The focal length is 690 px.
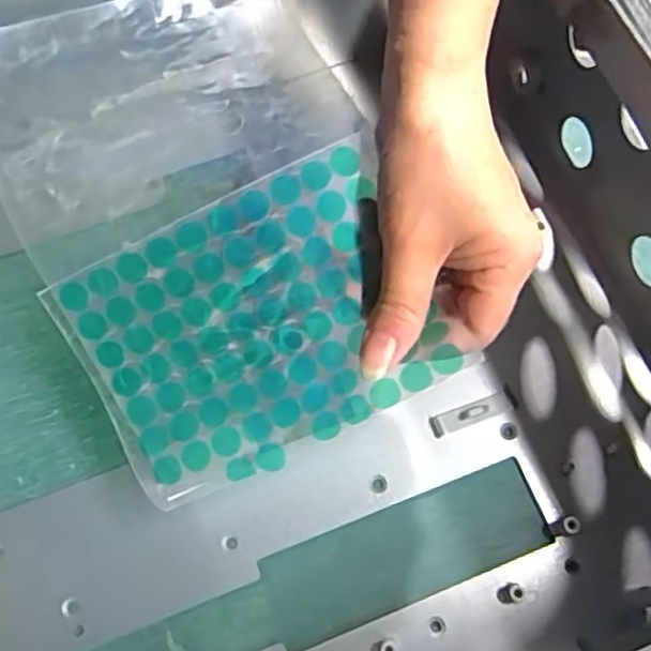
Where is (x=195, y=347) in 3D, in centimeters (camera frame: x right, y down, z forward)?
(-5.1, 0.9, 26.9)

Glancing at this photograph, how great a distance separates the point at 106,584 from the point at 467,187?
0.757 ft

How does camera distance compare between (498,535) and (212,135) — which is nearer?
(212,135)

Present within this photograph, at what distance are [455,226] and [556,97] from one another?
0.16 m

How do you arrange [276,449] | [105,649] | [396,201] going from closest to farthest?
[396,201] → [276,449] → [105,649]

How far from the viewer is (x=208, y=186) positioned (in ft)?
0.85

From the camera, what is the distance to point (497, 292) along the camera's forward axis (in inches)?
9.67

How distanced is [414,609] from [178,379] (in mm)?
146

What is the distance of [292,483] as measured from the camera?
32.2 centimetres

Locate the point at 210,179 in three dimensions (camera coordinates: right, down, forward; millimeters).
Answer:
(-44, -55, 261)

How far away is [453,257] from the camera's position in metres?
0.24

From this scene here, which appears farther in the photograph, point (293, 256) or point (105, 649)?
point (105, 649)

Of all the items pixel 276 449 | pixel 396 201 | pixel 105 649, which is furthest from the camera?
pixel 105 649

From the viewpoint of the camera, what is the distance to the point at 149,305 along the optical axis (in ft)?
0.86

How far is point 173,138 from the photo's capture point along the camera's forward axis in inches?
10.56

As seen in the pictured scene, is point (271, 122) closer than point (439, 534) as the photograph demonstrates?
Yes

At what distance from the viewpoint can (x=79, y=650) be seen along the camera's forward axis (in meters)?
0.30

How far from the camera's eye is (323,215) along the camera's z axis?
26.0 centimetres

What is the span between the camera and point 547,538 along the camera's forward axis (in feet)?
1.03

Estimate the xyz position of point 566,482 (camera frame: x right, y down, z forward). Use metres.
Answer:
(0.113, 0.073, 0.323)

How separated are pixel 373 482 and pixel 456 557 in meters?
0.05

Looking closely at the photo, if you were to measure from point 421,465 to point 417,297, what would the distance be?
109mm
